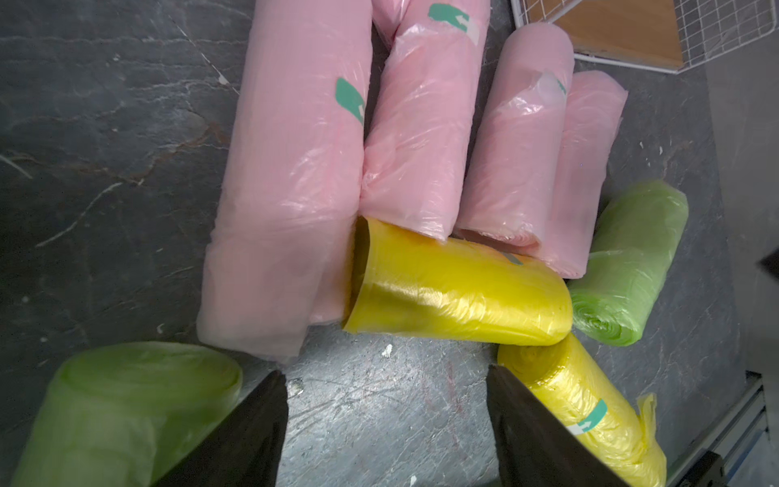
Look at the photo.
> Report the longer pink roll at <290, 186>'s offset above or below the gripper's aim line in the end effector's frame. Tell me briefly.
Move the gripper 5.9 cm up.
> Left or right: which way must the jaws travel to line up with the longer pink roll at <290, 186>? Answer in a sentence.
Horizontally, the longer pink roll at <290, 186> is offset from the gripper to the left.
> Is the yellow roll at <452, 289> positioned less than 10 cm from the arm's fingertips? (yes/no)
yes
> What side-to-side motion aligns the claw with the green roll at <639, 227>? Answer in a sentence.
Measured left/right from the fingertips, the green roll at <639, 227> sits 19.5 cm right.
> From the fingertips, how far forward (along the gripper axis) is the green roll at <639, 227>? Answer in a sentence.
Ignoring sideways offset, the green roll at <639, 227> is ahead of the fingertips along the approach axis by 12.8 cm.
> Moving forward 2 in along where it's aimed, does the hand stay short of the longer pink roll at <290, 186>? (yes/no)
no
